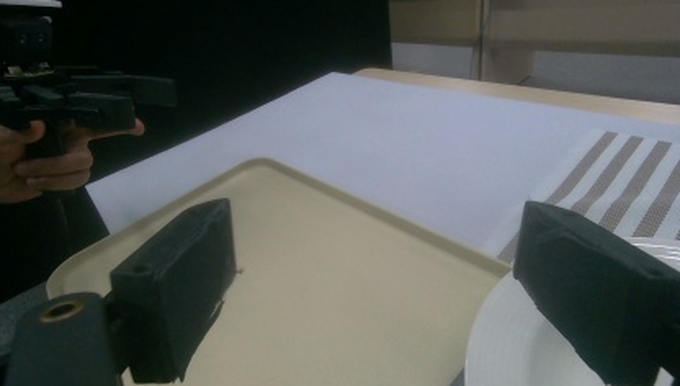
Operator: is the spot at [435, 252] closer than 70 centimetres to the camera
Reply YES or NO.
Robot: YES
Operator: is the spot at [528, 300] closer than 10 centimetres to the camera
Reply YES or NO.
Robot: NO
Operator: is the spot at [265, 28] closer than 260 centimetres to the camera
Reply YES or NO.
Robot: YES
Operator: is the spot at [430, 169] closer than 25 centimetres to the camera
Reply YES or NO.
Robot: NO
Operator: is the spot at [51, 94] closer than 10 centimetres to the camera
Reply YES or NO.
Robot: NO
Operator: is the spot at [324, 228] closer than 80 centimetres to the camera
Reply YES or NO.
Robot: YES
